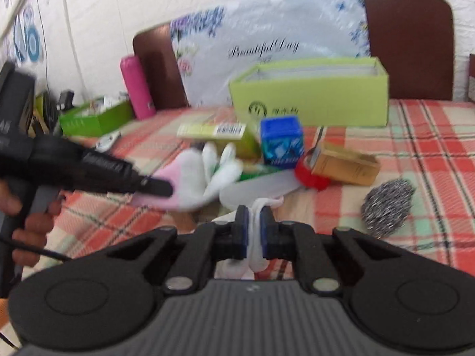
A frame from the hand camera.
Stitching this image onto the right end of a panorama, would the brown box near <334, 162> sit nearer the stitch line than the far edge?
no

To hold on to the part of the light green box near <345, 92> with a single half-width crop, which side should I cut away, right or left?
left

Suppose a drawer is sized exactly for the brown box near <334, 162>. Could the light green box near <345, 92> go in it?
no

If the brown box near <334, 162> and the light green box near <345, 92> were each laid flat in a case, which would need the longer case, the brown box near <334, 162> or the light green box near <345, 92>?
the light green box

